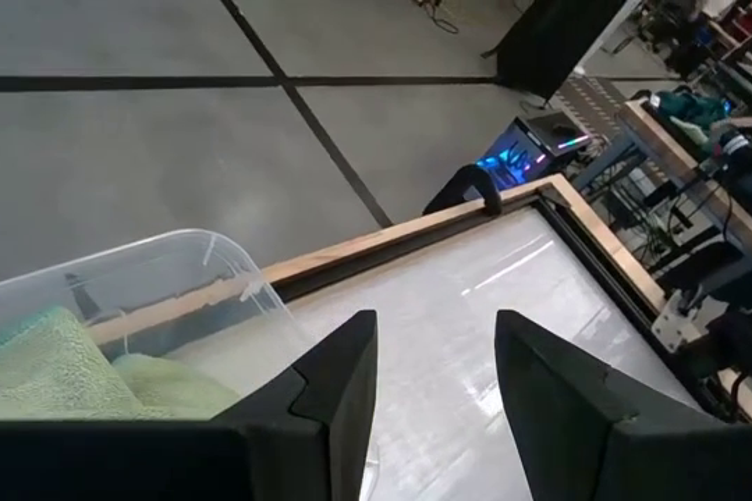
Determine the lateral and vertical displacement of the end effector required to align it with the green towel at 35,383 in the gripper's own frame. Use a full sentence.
To face the green towel at 35,383 head-on, the hand should translate 18.5 cm to the left and 7.5 cm down.
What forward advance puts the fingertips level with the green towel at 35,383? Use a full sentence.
In the pointing direction, the distance still to close between the jaws and the green towel at 35,383 is 8.2 cm.
